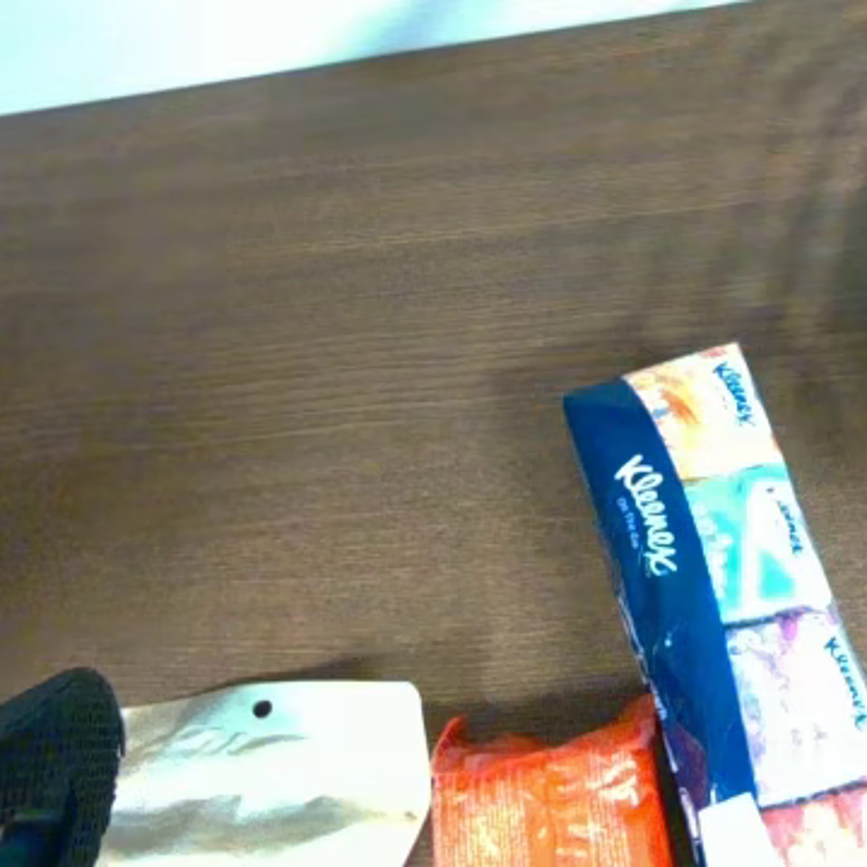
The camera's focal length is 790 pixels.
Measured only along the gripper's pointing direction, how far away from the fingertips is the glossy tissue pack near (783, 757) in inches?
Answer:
4.0
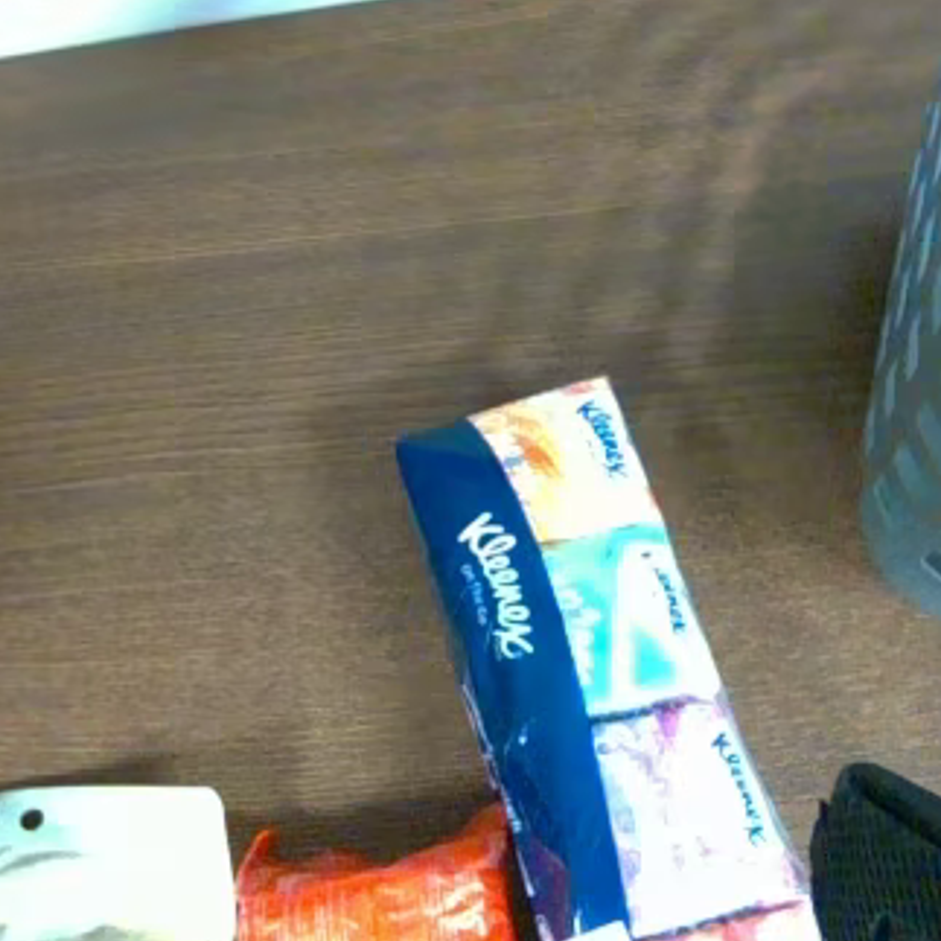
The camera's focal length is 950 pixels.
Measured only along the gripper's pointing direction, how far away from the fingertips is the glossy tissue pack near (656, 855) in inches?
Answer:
4.2
